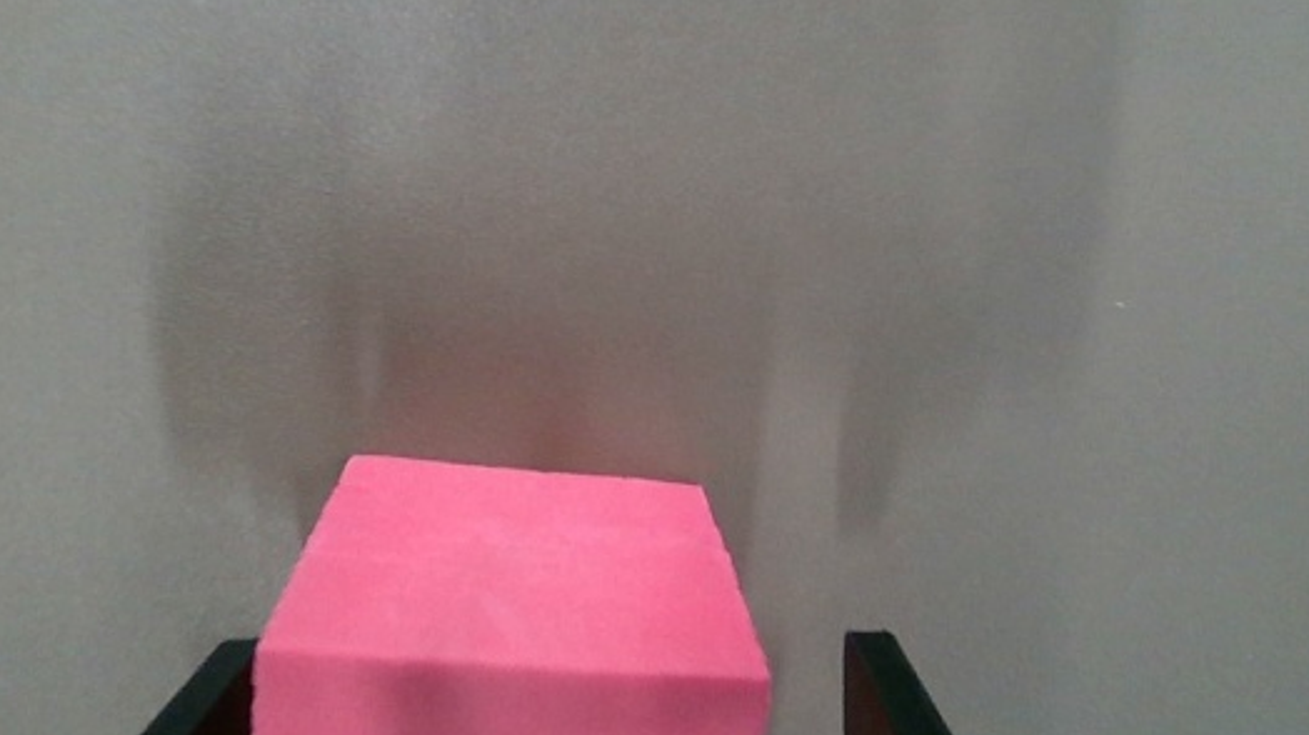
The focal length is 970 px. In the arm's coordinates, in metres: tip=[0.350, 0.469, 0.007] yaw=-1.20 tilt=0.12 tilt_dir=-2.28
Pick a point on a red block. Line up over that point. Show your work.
Red block: pixel (518, 696)
Going straight down, the gripper lands at: (559, 616)
Offset right in the picture ≈ -0.004 m
Offset up in the picture ≈ 0.028 m (measured in the arm's xy plane; from this camera angle, the point appears below the landing spot)
Picture right, in the arm's axes = (cos(yaw), sin(yaw)) = (cos(-1.20), sin(-1.20)) = (0.362, -0.932)
Picture up, in the arm's axes = (-sin(yaw), cos(yaw)) = (0.932, 0.362)
Move = offset right × picture right + offset up × picture up = -0.004 × (0.362, -0.932) + 0.028 × (0.932, 0.362) = (0.025, 0.014) m
Goal = tip + move = (0.350, 0.469) + (0.025, 0.014) = (0.375, 0.483) m
Length of the move = √(0.025² + 0.014²) = 0.029 m
Lined up before moving (within 0.02 m)? 0.029 ≥ 0.02, so no
